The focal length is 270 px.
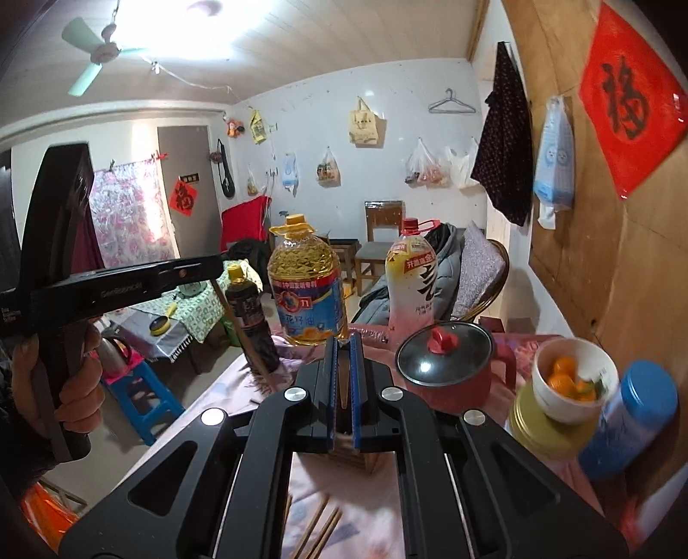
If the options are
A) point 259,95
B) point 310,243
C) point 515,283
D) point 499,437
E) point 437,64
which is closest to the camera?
point 499,437

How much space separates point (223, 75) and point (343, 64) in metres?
1.068

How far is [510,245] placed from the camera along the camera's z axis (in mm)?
1295

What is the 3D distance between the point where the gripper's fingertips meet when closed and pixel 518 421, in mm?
251

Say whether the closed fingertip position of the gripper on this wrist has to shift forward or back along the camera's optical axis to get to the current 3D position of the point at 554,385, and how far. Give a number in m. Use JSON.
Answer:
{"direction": "forward", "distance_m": 0.073}

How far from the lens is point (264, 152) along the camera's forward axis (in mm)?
2593

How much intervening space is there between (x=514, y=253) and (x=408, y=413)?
1.479m

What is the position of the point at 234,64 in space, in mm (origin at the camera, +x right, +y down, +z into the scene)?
(-857, -1648, 1436)

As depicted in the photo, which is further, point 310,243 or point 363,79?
point 363,79

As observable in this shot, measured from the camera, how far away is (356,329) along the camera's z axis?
2.342ft

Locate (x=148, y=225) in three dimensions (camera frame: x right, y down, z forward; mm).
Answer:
(-1883, -482, 1988)

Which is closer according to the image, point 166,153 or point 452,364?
point 452,364

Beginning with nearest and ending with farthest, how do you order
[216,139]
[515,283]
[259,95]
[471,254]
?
1. [471,254]
2. [515,283]
3. [259,95]
4. [216,139]

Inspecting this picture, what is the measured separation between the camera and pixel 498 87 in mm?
767

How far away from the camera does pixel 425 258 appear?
0.471 metres

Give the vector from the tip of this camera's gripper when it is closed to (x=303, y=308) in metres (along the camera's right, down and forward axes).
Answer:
(-0.090, 0.035, 0.434)

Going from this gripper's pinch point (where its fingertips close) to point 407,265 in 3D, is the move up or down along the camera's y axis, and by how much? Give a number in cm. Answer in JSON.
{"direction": "up", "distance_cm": 5.5}

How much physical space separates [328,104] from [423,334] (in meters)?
2.477

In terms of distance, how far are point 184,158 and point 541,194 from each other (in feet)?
10.194

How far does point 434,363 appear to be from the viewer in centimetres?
37.6

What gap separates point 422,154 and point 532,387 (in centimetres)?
224.3

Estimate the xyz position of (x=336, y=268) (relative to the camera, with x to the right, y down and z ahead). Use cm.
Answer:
(-1.9, -1.4, 57.7)

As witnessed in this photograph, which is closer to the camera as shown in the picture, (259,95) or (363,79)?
(363,79)

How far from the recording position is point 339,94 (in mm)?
2105

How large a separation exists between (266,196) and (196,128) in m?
1.263

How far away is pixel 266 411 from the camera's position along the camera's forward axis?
6.8 cm

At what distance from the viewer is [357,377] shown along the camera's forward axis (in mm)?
91
